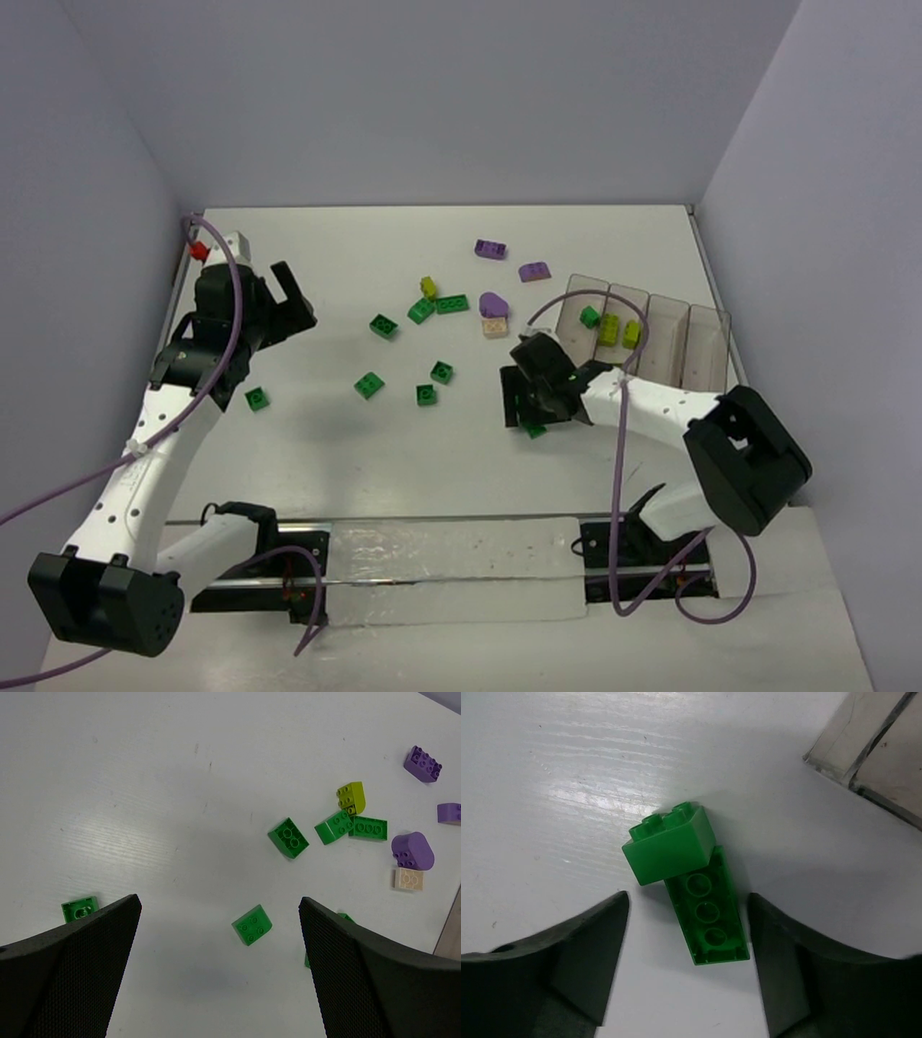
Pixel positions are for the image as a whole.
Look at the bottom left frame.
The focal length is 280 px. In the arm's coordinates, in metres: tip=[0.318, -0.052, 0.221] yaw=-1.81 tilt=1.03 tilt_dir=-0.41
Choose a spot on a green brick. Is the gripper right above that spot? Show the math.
Green brick: pixel (252, 924)
Where the gripper would land: (177, 900)
Offset right in the picture ~ 0.092 m
Offset up in the picture ~ -0.029 m
Picture right, in the arm's axes = (cos(yaw), sin(yaw)) = (cos(-1.81), sin(-1.81)) = (-0.237, -0.972)
Picture up, in the arm's axes = (-sin(yaw), cos(yaw)) = (0.972, -0.237)
Move = offset right * picture right + offset up * picture up = 0.092 * (-0.237, -0.972) + (-0.029) * (0.972, -0.237) = (-0.050, -0.083) m
Goal = tip + move = (0.318, -0.052) + (-0.050, -0.083) = (0.268, -0.135) m
Length of the move = sqrt((-0.050)**2 + (-0.083)**2) = 0.097 m
Lined up (within 0.02 m)? 0.097 >= 0.02, so no
